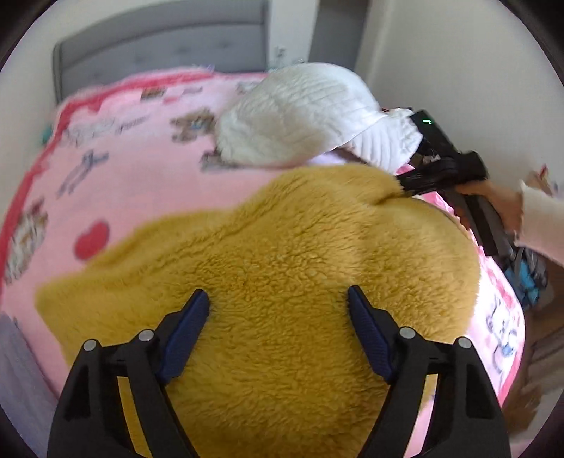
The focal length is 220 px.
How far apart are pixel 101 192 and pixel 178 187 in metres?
0.179

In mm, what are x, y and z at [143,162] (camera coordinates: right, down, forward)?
(-303, -170, 397)

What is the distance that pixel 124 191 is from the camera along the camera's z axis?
0.333 metres

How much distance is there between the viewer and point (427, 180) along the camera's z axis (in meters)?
0.211

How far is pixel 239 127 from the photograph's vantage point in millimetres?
455

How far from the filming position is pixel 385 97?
1.751 m

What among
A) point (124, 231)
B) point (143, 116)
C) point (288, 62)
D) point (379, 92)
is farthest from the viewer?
point (379, 92)

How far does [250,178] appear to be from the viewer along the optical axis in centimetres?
39.8

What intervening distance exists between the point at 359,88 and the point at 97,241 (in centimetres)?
64.3

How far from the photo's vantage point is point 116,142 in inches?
17.69

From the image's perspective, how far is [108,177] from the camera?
35.5cm

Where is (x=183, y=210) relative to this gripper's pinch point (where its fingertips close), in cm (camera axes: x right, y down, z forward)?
(-15.5, -8.1, 20.1)

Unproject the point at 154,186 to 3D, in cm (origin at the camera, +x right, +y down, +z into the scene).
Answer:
(-23.5, -9.9, 35.5)

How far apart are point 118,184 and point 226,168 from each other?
0.232 meters

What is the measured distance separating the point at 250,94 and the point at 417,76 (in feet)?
6.447

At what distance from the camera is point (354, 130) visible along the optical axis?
39.5 cm

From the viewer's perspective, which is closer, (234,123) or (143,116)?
(234,123)

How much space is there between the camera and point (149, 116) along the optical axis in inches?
22.16

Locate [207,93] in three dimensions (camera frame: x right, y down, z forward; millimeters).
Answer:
(-289, -588, 706)

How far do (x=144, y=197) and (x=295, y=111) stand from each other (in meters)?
0.340

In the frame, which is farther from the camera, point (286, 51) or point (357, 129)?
point (286, 51)

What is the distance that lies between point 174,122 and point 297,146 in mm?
411

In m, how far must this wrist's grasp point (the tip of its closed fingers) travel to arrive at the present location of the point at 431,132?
0.271

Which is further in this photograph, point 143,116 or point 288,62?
point 288,62

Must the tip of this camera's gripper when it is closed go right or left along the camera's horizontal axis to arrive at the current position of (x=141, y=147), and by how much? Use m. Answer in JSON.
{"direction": "left", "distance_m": 0.347}

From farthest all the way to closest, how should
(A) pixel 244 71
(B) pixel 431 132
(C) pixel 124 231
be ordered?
(A) pixel 244 71 > (C) pixel 124 231 > (B) pixel 431 132
